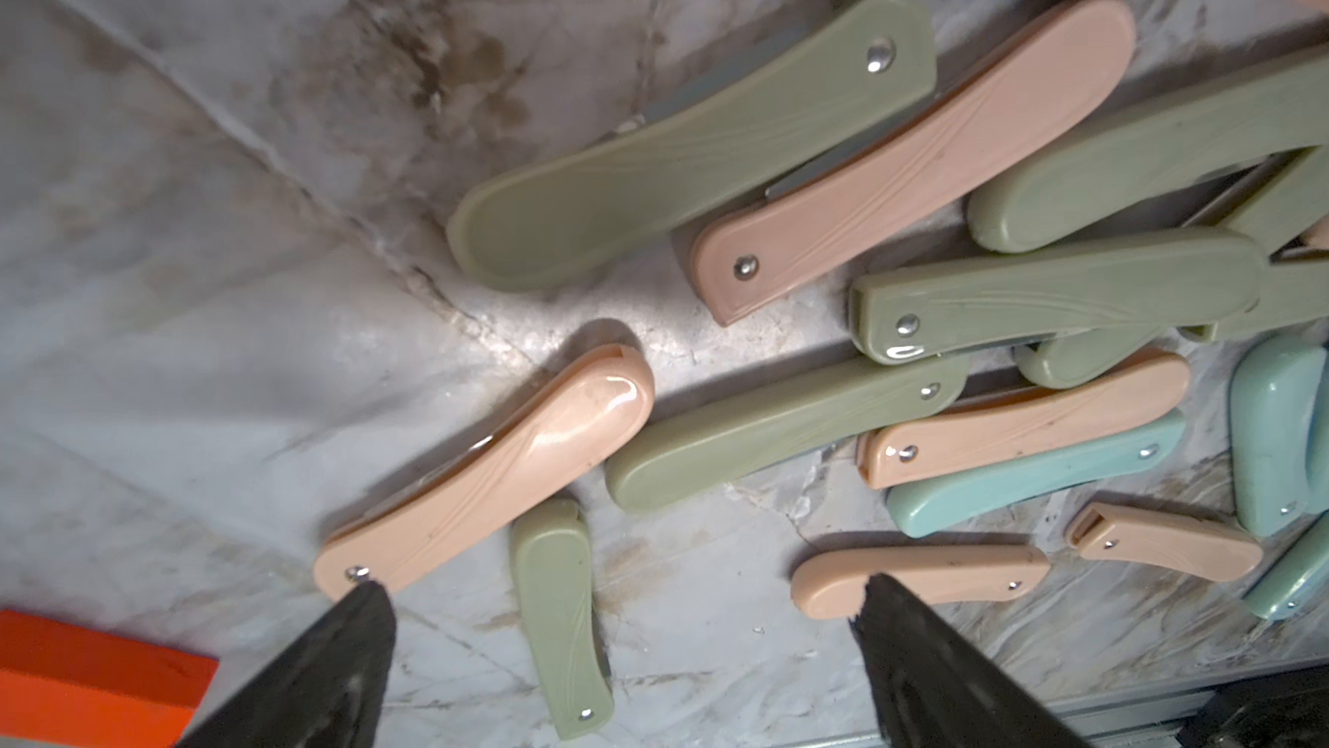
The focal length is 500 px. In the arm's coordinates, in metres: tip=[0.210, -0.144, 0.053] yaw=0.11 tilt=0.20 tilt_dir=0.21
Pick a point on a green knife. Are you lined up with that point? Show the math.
Green knife: at (561, 620)
Spot straight below the gripper: (598, 471)
Error right in the picture ≈ -0.013 m
Error up in the picture ≈ -0.051 m
Picture right, in the arm's axes = (cos(yaw), sin(yaw)) = (cos(0.11), sin(0.11)) = (0.994, 0.110)
Picture up, in the arm's axes = (-sin(yaw), cos(yaw)) = (-0.110, 0.994)
Move = error right × picture right + error up × picture up = -0.013 × (0.994, 0.110) + (-0.051) × (-0.110, 0.994) = (-0.007, -0.052) m
Goal = tip + move = (0.210, -0.144) + (-0.007, -0.052) = (0.203, -0.196) m
Distance to move = √((-0.007)² + (-0.052)²) = 0.052 m
Lined up (within 0.02 m)? 0.052 ≥ 0.02, so no
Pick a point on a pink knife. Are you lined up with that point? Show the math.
Pink knife: at (484, 466)
Spot straight below the gripper: (598, 471)
Error right in the picture ≈ -0.028 m
Error up in the picture ≈ 0.006 m
Picture right, in the arm's axes = (cos(yaw), sin(yaw)) = (cos(0.11), sin(0.11)) = (0.994, 0.110)
Picture up, in the arm's axes = (-sin(yaw), cos(yaw)) = (-0.110, 0.994)
Move = error right × picture right + error up × picture up = -0.028 × (0.994, 0.110) + 0.006 × (-0.110, 0.994) = (-0.028, 0.003) m
Goal = tip + move = (0.210, -0.144) + (-0.028, 0.003) = (0.182, -0.141) m
Distance to move = √((-0.028)² + 0.003²) = 0.028 m
Lined up (within 0.02 m)? 0.028 ≥ 0.02, so no
